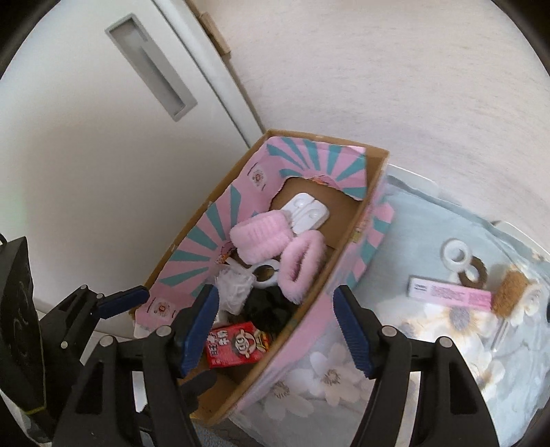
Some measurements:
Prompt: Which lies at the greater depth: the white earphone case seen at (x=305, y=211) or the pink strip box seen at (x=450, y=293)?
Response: The white earphone case

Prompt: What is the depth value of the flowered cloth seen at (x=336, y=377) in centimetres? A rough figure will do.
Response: ~17 centimetres

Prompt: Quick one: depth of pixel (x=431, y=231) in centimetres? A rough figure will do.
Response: ~20 centimetres

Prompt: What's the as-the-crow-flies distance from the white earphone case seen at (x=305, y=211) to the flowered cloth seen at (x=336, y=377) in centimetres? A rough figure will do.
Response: ~20 centimetres

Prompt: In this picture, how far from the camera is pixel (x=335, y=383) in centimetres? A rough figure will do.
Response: ~17 centimetres

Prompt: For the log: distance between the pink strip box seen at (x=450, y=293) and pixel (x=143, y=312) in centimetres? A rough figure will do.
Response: ~35 centimetres

